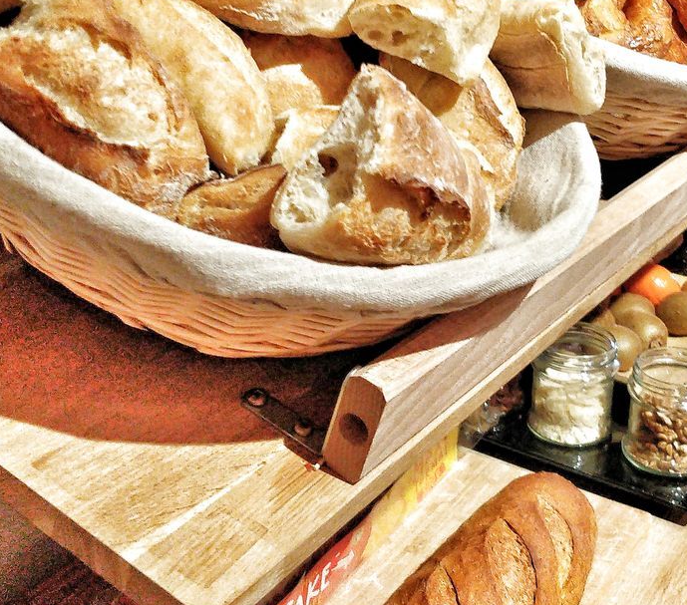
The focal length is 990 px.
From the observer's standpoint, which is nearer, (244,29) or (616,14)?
(244,29)

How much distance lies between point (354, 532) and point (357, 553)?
34 millimetres

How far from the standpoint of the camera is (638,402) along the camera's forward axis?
1137 millimetres

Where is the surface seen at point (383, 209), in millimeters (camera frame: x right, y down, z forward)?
(20, -47, 502)

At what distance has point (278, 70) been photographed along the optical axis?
25.0 inches

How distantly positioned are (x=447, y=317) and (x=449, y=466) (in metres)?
0.50

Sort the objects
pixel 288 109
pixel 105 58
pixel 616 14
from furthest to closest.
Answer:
pixel 616 14, pixel 288 109, pixel 105 58

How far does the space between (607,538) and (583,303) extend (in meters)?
0.37

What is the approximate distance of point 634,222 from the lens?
2.62 feet

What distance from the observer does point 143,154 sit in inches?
20.4

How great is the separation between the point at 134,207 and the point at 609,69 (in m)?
0.49

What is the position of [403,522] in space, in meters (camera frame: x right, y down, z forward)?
(0.06, 0.23, 1.03)

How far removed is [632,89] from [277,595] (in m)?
0.52

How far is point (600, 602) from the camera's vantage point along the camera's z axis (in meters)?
0.96

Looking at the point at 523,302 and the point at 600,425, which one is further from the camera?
the point at 600,425

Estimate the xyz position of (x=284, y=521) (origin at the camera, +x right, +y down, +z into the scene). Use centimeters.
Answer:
(-3, 12, 56)

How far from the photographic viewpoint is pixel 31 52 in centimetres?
51

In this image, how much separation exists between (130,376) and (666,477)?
2.30 ft

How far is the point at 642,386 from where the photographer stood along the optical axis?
3.73ft

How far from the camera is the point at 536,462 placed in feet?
3.71

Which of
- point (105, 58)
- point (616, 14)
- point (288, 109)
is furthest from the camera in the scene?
point (616, 14)

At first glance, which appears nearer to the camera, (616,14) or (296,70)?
(296,70)

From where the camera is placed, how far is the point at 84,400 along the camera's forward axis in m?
0.63
